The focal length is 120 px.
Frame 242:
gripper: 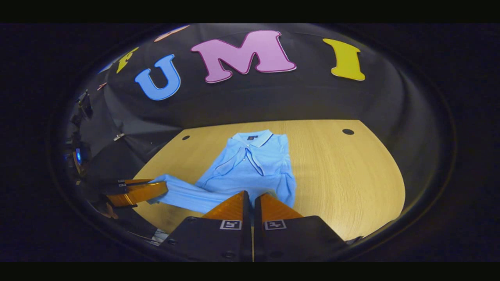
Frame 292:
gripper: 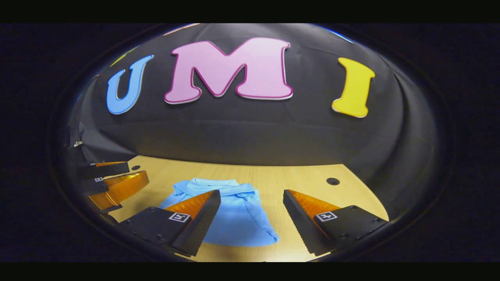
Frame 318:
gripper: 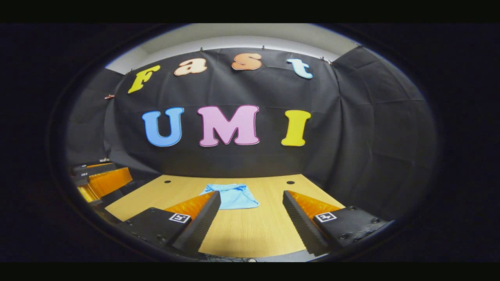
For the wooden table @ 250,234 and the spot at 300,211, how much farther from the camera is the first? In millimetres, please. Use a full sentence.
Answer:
The difference in camera distance, the wooden table @ 250,234 minus the spot at 300,211, is 237 mm.
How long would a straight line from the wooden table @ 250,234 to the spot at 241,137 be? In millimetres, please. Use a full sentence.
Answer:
distance from the wooden table @ 250,234 to the spot at 241,137 is roughly 599 mm
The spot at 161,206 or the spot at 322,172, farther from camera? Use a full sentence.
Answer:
Between the spot at 161,206 and the spot at 322,172, the more distant from the lens is the spot at 322,172.
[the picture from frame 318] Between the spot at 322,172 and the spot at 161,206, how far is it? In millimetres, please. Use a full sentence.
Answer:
The actual distance between the spot at 161,206 and the spot at 322,172 is close to 1156 mm.
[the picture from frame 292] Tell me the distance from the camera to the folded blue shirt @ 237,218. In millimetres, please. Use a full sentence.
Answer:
The distance between the lens and the folded blue shirt @ 237,218 is 249 mm.
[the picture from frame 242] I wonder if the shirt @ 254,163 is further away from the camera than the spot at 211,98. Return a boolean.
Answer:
False
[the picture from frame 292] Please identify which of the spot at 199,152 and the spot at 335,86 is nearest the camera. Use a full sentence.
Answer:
Looking at the spot at 199,152 and the spot at 335,86, what sits nearer the lens is the spot at 335,86.
